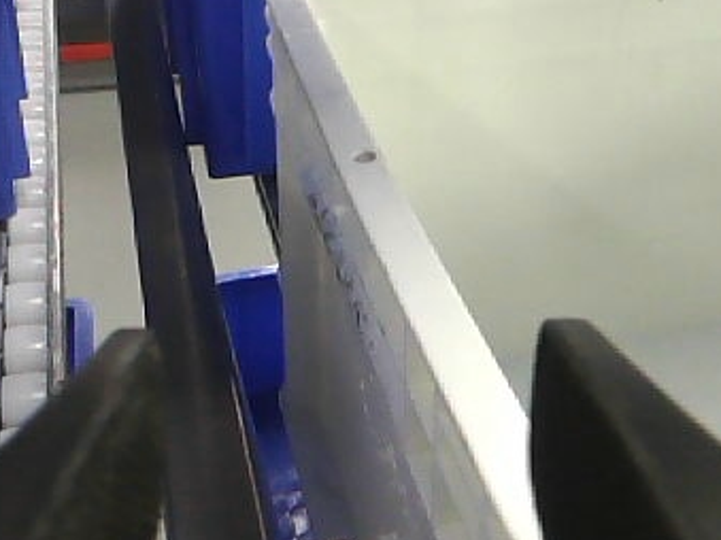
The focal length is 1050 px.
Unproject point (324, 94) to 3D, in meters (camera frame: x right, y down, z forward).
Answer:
(-0.012, -0.055, 0.327)

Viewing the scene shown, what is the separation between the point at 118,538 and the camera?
4.02 inches

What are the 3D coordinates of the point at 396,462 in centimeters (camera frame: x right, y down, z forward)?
(1.0, 5.3, 30.2)

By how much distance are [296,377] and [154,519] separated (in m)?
0.365

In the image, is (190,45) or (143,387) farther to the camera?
(190,45)

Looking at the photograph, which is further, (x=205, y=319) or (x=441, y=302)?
(x=205, y=319)

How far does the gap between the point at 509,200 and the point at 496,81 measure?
0.205 ft

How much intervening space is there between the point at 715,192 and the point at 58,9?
70.7cm

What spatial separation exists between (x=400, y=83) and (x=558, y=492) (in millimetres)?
332

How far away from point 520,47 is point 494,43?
0.040 feet

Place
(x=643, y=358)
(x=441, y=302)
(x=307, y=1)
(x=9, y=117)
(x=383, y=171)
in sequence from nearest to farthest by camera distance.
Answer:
(x=441, y=302), (x=383, y=171), (x=307, y=1), (x=643, y=358), (x=9, y=117)

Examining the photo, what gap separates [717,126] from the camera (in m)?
0.488

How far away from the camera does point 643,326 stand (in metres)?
0.551

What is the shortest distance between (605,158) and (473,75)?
8.4 centimetres

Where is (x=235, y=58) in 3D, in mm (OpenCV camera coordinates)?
(-76, -128, 624)

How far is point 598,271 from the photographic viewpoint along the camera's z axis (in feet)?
1.709

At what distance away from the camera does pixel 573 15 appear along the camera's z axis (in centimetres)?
43.3

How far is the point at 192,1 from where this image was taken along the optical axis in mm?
598

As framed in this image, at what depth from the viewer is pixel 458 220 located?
479mm

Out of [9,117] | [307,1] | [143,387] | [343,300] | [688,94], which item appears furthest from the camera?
[9,117]

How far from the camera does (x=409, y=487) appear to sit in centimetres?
29.1

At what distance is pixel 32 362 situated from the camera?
21.99 inches

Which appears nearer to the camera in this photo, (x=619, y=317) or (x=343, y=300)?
(x=343, y=300)
